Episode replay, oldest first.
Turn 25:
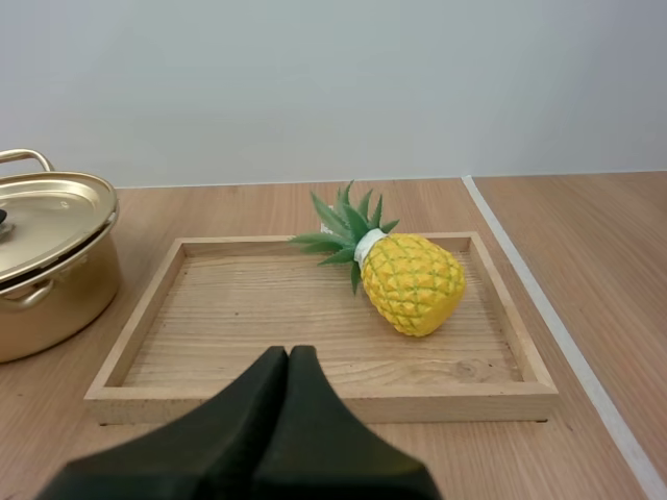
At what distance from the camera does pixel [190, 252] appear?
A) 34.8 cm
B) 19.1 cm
A
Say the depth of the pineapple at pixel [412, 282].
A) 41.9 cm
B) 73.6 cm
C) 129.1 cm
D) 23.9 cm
D
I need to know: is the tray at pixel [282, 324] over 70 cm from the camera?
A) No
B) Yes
A
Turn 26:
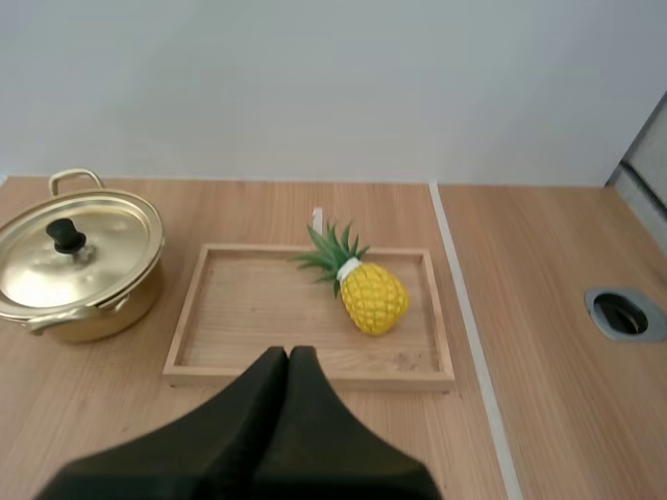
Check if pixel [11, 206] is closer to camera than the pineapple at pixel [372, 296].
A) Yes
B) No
B
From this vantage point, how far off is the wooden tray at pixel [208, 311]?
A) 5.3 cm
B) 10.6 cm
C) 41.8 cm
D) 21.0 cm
C
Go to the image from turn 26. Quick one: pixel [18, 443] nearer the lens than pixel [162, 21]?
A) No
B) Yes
B
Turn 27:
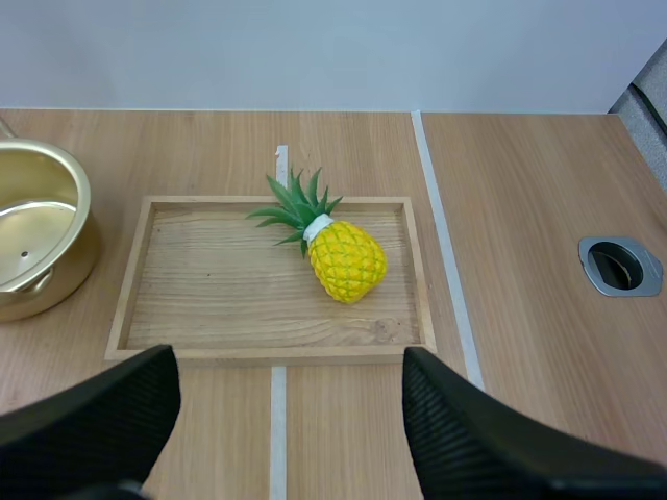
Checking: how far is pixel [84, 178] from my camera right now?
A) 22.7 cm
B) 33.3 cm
B
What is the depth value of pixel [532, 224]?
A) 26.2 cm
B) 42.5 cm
B
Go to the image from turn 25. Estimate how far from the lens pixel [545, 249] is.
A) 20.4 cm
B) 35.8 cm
B
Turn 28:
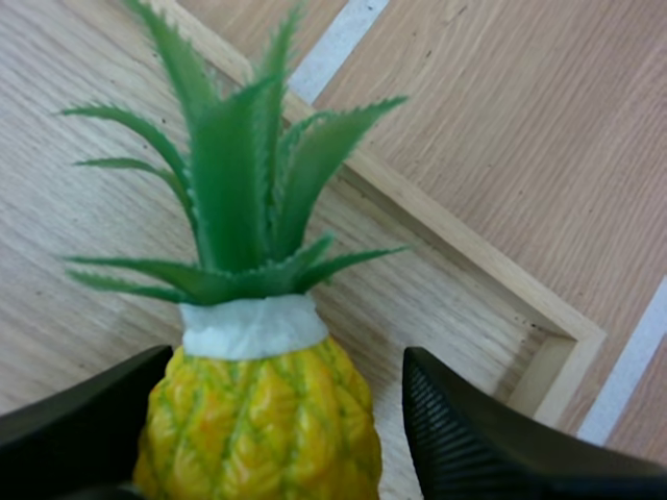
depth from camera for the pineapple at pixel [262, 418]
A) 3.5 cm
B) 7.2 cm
B
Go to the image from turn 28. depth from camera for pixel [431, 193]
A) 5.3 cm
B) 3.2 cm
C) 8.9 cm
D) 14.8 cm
D
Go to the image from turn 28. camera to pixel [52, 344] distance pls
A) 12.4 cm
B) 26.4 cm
A
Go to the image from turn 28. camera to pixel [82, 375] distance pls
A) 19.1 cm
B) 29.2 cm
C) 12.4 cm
C
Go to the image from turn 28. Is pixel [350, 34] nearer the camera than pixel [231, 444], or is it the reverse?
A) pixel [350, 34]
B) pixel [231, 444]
B
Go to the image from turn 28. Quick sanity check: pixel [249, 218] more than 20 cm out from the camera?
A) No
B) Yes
A
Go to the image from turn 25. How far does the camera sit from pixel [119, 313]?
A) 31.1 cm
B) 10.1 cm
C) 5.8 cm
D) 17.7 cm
A
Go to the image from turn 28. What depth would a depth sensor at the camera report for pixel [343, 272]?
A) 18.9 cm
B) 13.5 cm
B
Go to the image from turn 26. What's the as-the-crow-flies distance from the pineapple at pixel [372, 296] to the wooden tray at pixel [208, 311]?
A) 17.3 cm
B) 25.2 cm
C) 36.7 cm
A
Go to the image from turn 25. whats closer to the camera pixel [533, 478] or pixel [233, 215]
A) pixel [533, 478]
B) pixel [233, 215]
A
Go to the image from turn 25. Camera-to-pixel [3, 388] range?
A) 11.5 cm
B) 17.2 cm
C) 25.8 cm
C
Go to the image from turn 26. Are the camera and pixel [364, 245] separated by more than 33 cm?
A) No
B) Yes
B
